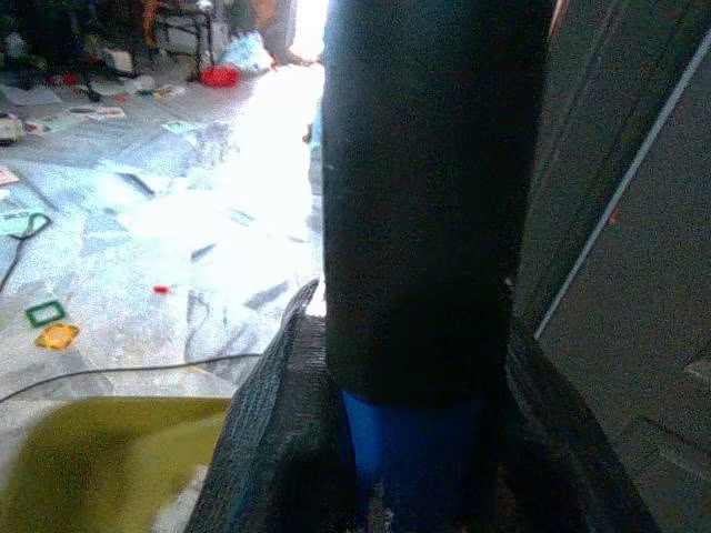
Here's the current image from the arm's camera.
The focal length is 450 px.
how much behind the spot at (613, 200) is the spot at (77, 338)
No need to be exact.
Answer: 71cm
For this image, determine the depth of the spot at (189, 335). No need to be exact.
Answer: 115cm
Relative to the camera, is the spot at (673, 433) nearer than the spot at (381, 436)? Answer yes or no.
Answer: no
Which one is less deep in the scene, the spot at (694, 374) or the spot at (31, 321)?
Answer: the spot at (694, 374)
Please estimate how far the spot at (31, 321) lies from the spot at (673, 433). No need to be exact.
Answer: 129cm
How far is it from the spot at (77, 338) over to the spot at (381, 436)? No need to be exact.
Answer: 124cm
